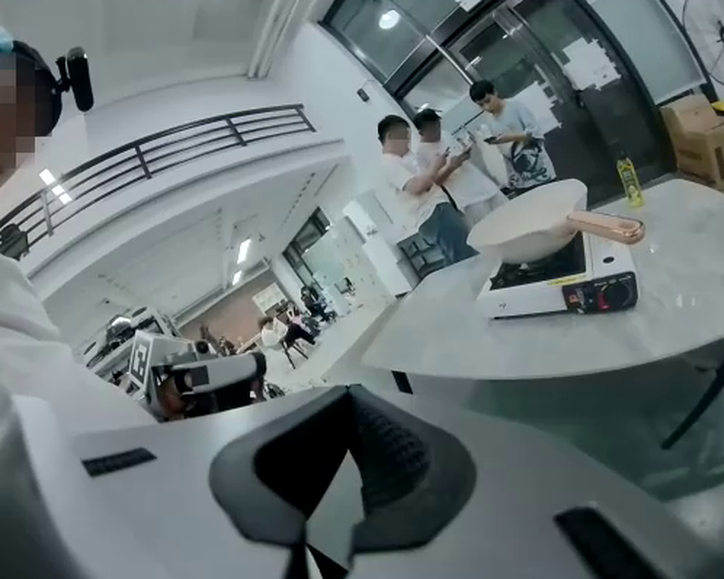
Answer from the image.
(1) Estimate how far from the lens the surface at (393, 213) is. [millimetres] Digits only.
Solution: 3274
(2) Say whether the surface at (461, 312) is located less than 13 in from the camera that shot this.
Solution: no
